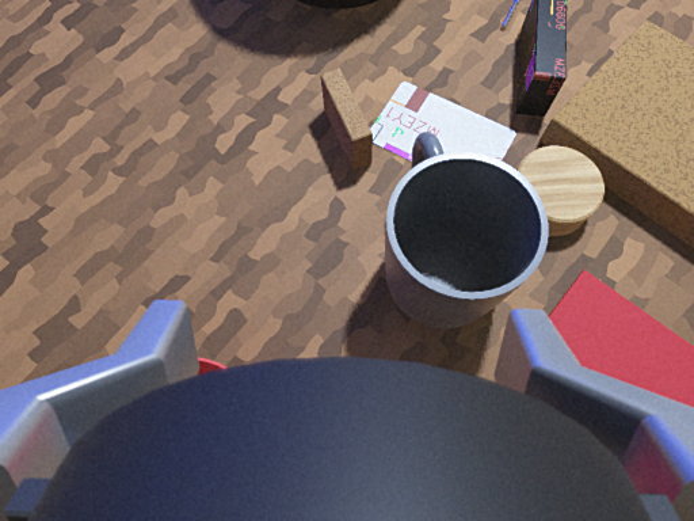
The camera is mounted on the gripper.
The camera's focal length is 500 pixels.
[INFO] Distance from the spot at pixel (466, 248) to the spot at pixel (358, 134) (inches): 4
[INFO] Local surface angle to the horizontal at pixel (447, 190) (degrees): 88
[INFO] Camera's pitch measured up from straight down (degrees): 20
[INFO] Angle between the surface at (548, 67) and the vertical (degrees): 90
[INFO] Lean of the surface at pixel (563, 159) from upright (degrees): 90
